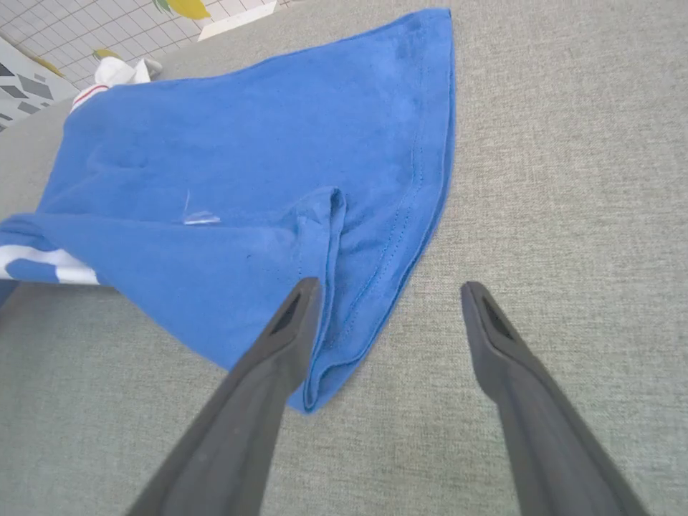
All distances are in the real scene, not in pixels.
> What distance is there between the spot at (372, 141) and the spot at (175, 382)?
0.169 metres
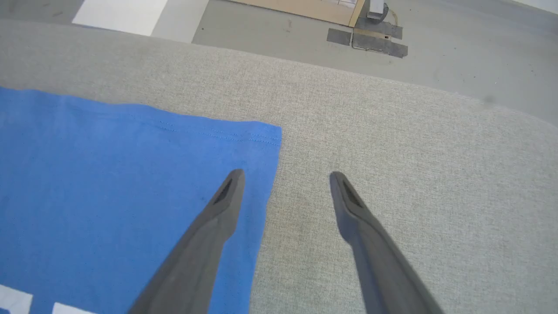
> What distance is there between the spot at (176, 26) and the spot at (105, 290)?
0.619 metres
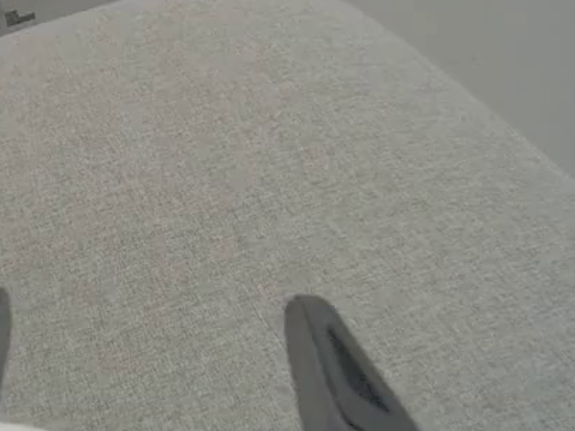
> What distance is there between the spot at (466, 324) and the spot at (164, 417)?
0.104 metres
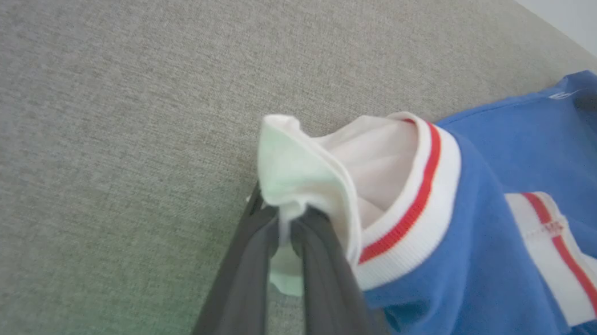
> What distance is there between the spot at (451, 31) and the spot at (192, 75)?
0.196 metres
